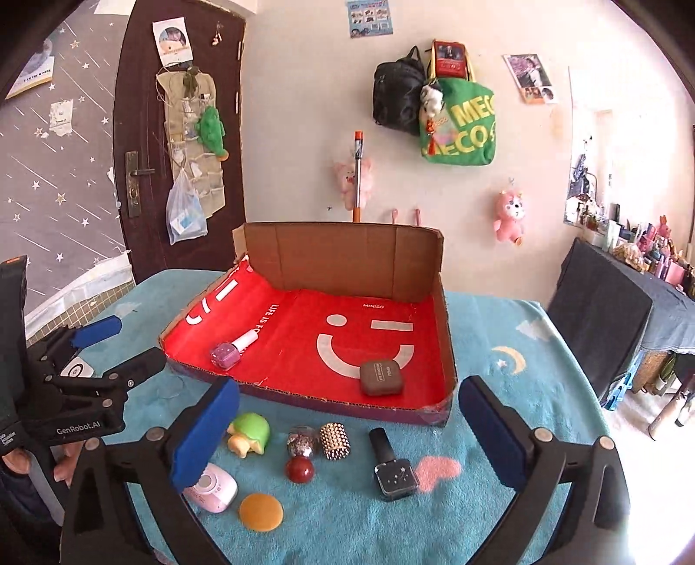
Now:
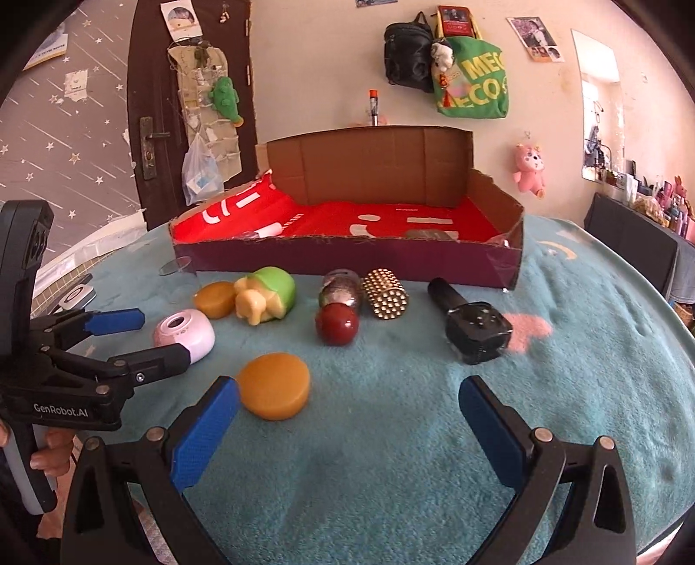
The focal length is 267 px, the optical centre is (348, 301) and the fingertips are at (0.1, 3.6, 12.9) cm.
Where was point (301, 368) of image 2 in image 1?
[277, 505]
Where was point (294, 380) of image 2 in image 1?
[274, 515]
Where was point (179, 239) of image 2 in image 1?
[168, 351]
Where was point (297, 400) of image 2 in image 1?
[276, 526]
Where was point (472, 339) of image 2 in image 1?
[385, 492]
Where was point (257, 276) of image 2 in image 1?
[242, 429]
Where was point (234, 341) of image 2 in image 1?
[230, 467]
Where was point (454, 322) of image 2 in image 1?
[378, 478]
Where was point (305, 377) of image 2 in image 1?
[279, 511]
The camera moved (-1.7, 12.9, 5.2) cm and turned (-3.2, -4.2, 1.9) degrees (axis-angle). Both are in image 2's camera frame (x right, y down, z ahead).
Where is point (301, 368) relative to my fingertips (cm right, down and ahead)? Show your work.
Same point in image 1: (277, 505)
Lens distortion: too large to triangulate
Estimated depth: about 12.6 cm
Right of the camera = (x - centre x) * depth / focal length = (301 - 348) * 12.6 / 267 = -2.2 cm
Down from the camera = (y - centre y) * depth / focal length = (368 - 301) * 12.6 / 267 = 3.2 cm
Offset = (right, down, depth) - fingertips = (-2.2, 3.2, 12.6) - (0.1, 3.6, 12.9) = (-2.3, -0.4, -0.3) cm
Between the fingers? maybe
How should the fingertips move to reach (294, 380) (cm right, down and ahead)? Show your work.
Same point in image 1: (274, 515)
Lens distortion: too large to triangulate
Estimated depth: about 12.0 cm
Right of the camera: about -2.6 cm
Down from the camera: about 3.7 cm
Offset = (right, down, depth) - fingertips = (-2.6, 3.7, 12.0) - (0.1, 3.6, 12.9) = (-2.7, 0.1, -0.9) cm
Between the fingers? maybe
